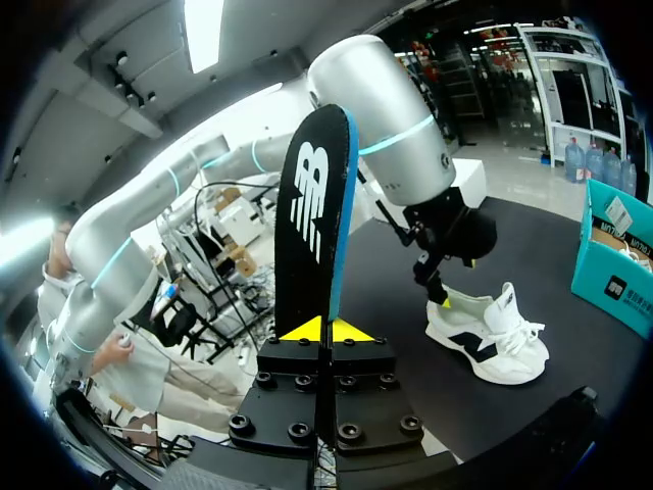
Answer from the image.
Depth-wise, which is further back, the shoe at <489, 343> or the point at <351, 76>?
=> The shoe at <489, 343>, it's more distant.
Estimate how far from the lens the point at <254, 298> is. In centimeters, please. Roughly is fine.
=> 205 centimeters.
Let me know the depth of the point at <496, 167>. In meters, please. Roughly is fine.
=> 2.02 meters or so.
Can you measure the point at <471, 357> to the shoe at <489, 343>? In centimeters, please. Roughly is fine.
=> ~5 centimeters
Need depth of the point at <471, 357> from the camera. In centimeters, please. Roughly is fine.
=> I'd estimate 28 centimeters.
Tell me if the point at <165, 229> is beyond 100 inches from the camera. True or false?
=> False.
